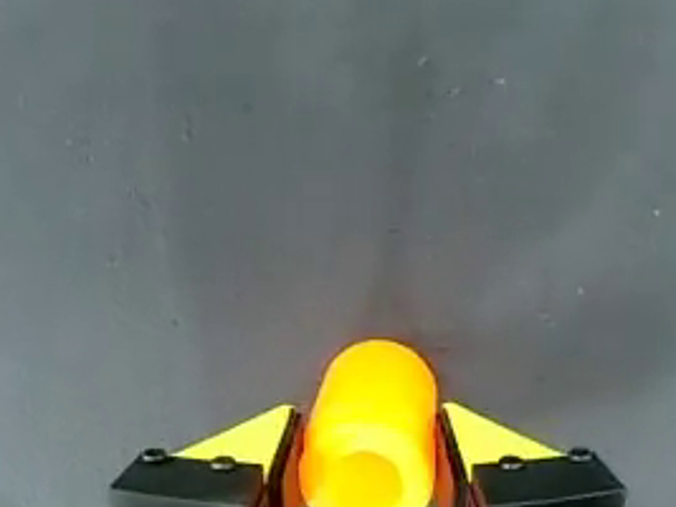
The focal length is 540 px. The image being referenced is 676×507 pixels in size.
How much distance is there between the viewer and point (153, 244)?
0.148 m

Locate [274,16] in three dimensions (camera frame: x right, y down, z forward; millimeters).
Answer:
(-19, -68, 144)

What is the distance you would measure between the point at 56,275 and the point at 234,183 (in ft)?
0.211

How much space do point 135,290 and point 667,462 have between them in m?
0.174

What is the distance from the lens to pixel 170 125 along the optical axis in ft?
0.481

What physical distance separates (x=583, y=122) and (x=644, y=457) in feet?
0.350

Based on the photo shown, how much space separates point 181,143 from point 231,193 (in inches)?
0.85

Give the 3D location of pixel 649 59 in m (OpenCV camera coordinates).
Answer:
(0.096, -0.060, 0.138)

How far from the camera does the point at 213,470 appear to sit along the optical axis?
0.266ft

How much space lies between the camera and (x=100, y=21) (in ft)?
0.484

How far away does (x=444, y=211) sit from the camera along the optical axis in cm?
14.3

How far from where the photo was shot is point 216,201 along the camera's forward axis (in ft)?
0.480

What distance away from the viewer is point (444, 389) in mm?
144

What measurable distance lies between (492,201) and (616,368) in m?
0.063

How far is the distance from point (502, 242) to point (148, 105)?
0.109m

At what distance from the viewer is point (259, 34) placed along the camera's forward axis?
0.475 feet

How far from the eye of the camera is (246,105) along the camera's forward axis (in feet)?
0.477

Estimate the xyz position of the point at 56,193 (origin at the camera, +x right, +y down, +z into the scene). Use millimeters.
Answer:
(-88, -17, 149)
